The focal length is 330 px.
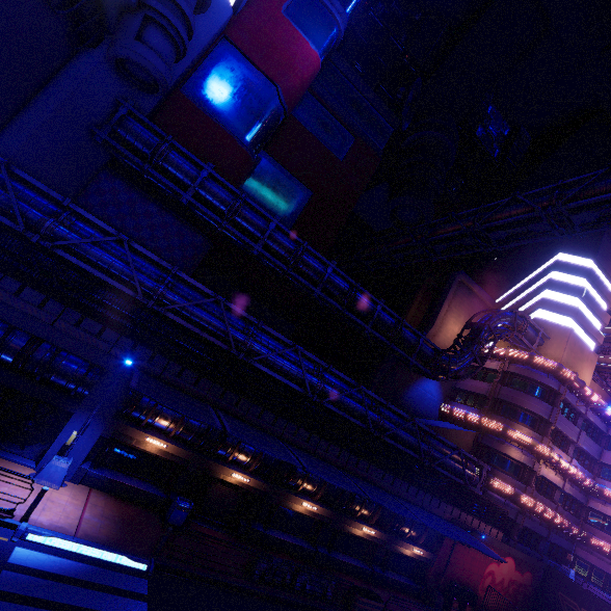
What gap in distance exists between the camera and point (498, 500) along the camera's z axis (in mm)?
29462

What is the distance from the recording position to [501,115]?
61635mm

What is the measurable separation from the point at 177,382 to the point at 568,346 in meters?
37.3

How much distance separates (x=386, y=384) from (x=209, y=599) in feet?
79.8

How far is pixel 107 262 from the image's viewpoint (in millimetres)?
14813

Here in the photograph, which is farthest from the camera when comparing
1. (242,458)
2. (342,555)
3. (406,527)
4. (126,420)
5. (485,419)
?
(485,419)

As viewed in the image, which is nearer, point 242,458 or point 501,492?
point 242,458

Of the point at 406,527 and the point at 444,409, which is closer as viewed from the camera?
the point at 406,527

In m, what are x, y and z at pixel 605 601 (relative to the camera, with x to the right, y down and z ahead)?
(24.02, 23.66, 26.39)

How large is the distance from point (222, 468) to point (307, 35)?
30644 mm

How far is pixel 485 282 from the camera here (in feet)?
143

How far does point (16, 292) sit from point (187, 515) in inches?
511

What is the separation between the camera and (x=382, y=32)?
162 ft

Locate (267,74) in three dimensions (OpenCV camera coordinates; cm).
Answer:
(-269, -1650, 2366)

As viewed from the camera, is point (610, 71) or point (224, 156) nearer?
point (224, 156)

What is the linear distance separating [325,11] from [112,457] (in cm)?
3395

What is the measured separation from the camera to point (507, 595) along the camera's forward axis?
1099 inches

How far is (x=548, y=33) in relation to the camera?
4858 centimetres

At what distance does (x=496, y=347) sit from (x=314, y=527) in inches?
1043

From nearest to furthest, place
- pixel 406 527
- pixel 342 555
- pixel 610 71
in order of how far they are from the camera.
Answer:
pixel 342 555 < pixel 406 527 < pixel 610 71

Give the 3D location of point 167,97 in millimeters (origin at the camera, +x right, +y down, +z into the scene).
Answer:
(-8619, -13078, 20917)

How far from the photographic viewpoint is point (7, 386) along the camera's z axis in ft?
47.3

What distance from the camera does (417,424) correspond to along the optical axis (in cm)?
2240
